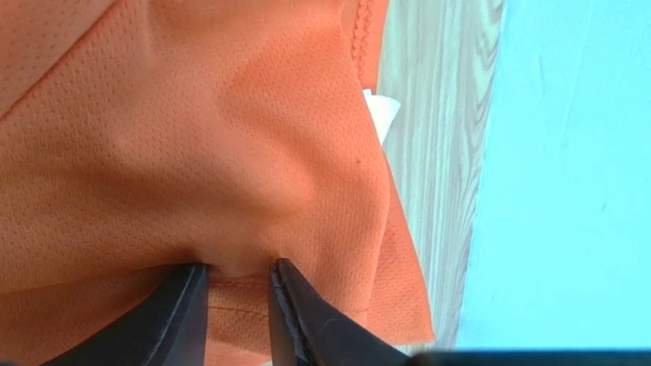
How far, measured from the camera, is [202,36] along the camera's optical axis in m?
0.115

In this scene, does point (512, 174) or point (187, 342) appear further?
point (512, 174)

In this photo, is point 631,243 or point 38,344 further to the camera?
point 631,243

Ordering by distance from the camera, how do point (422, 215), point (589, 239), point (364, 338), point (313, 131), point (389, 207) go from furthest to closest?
point (589, 239) > point (422, 215) > point (389, 207) > point (313, 131) > point (364, 338)

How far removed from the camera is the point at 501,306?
376mm

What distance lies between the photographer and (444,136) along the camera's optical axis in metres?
0.258

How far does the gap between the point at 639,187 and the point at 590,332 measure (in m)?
0.111

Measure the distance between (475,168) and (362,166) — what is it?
170 mm

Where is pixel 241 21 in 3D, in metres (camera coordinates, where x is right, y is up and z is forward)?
(-0.019, 0.036, 0.120)

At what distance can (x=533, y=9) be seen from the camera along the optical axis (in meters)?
0.249

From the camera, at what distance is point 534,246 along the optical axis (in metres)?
0.326

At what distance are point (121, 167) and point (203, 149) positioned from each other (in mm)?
19

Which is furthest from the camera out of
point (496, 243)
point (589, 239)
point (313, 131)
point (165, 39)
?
point (496, 243)

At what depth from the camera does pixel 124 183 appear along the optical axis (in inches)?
4.44

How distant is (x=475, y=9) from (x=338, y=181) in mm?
120

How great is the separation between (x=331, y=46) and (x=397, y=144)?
0.295 ft

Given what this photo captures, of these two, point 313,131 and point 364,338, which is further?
point 313,131

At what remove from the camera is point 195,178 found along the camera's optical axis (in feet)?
0.398

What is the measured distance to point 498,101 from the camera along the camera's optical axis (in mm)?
287

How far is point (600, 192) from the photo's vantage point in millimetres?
279

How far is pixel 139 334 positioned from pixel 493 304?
1.084 feet

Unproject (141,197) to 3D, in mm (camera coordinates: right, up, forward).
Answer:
(-42, -3, 118)

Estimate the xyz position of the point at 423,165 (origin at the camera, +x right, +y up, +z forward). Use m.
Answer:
(0.043, 0.008, 0.253)
